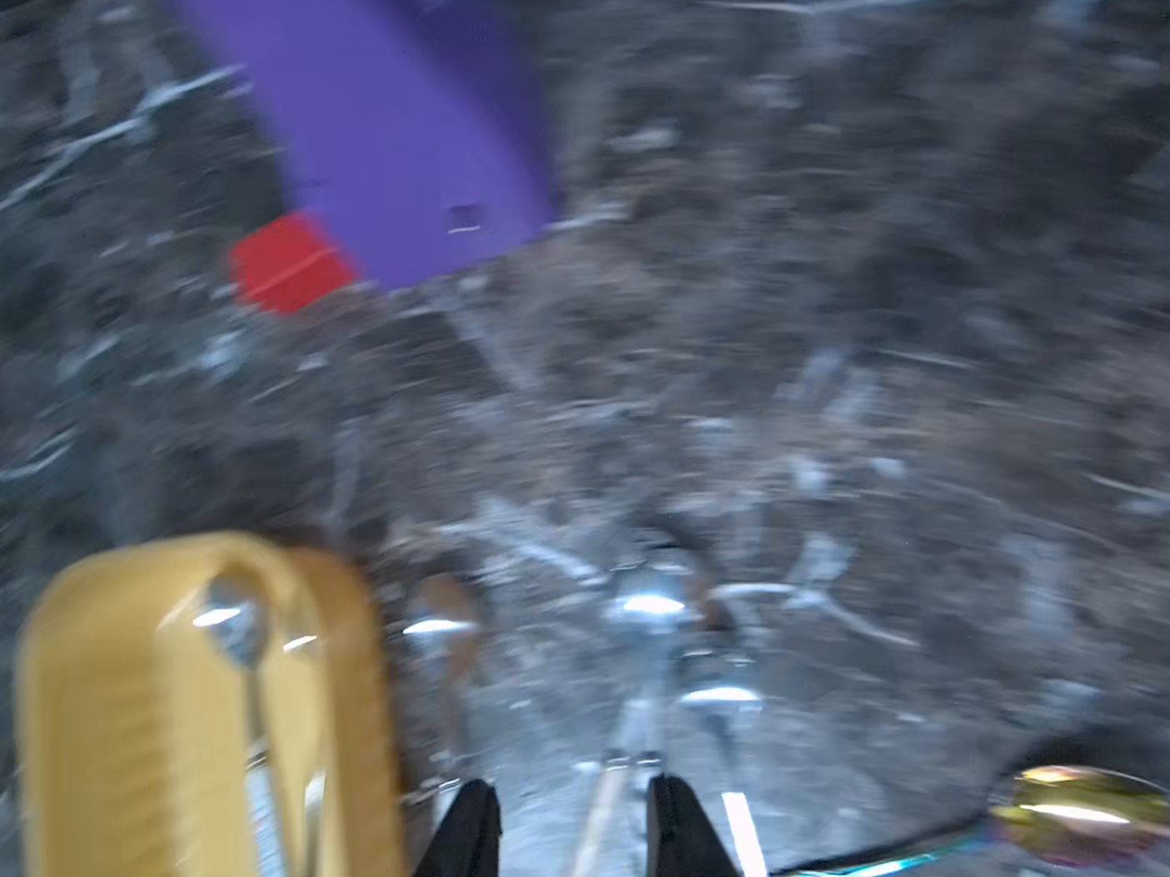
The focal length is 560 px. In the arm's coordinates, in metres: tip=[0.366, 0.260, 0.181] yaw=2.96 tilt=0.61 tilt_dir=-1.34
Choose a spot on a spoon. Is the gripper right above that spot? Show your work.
Spoon: at (1087, 816)
Going straight down, the gripper lands at: (665, 632)
Offset right in the image ≈ 0.151 m
Offset up in the image ≈ -0.053 m
Image right, in the arm's axes = (cos(yaw), sin(yaw)) = (cos(2.96), sin(2.96)) = (-0.984, 0.181)
Image up, in the arm's axes = (-sin(yaw), cos(yaw)) = (-0.181, -0.984)
Move = offset right × image right + offset up × image up = 0.151 × (-0.984, 0.181) + (-0.053) × (-0.181, -0.984) = (-0.139, 0.079) m
Target = tip + move = (0.366, 0.260) + (-0.139, 0.079) = (0.227, 0.339) m
Distance to move = √((-0.139)² + 0.079²) = 0.160 m
Lined up (within 0.02 m)? 0.160 ≥ 0.02, so no
